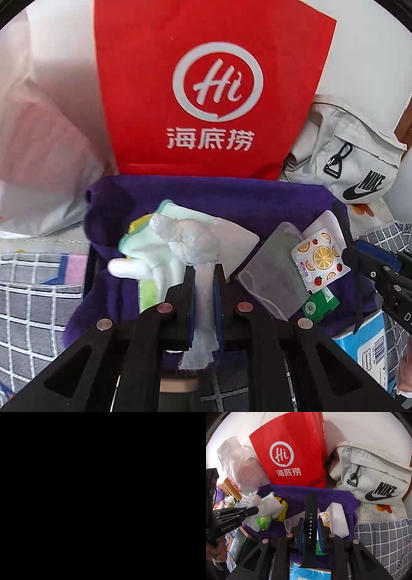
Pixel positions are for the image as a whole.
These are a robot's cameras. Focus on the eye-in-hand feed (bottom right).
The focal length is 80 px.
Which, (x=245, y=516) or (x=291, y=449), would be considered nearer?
(x=245, y=516)

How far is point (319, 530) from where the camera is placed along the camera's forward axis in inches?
3.64

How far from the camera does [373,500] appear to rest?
19.4 centimetres

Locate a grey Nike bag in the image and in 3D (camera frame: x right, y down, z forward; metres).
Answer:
[373,479], at (0.169, -0.055, 0.159)

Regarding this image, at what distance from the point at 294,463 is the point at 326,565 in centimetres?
26.1

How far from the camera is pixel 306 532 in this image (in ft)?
0.361

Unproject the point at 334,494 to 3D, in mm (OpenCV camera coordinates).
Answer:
(72, -17, 232)

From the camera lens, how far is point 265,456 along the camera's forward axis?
0.671 ft

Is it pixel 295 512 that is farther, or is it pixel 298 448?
pixel 295 512

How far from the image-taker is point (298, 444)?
162mm

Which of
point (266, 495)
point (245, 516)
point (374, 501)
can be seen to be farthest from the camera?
point (266, 495)

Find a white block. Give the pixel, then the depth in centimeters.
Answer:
(338, 519), 15.7 centimeters

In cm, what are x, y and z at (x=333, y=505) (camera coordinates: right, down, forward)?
(5.4, 1.2, 17.9)

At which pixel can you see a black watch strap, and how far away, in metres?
(311,510), 0.128 metres

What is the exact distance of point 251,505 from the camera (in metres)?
0.155

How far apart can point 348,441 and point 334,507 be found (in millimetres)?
251

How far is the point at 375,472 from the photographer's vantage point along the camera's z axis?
0.147 meters

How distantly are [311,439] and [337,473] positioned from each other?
0.129 m

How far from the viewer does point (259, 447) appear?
179 mm

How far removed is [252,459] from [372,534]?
54.8cm
